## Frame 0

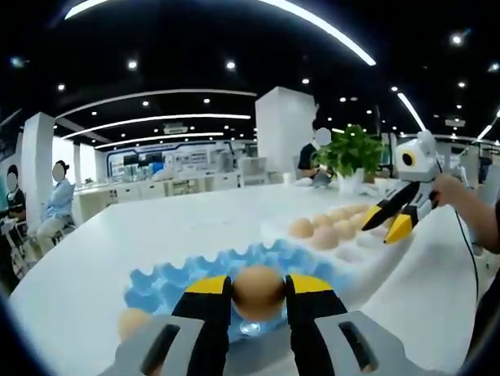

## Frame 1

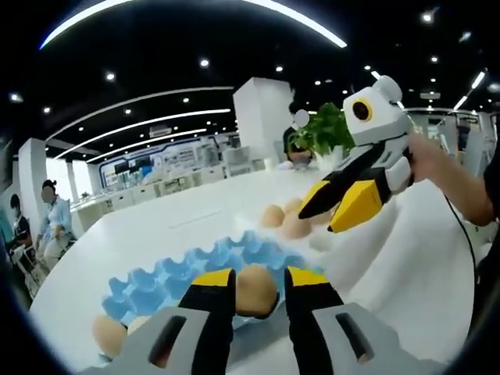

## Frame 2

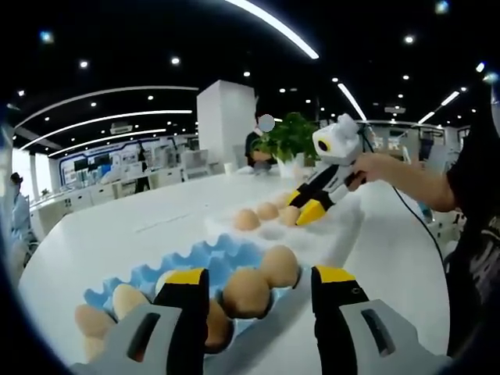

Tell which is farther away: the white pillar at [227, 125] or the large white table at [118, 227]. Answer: white pillar
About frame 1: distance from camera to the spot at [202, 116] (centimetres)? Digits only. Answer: 517.8
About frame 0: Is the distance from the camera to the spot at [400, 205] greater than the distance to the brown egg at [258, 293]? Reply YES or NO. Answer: YES.
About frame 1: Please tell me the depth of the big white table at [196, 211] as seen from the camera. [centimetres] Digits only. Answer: 50.6
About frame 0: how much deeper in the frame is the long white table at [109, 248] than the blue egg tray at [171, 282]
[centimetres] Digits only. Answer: 12.8
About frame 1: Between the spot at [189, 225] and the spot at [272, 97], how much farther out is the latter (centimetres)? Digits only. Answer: 290.6
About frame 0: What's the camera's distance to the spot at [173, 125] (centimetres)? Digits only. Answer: 535.6
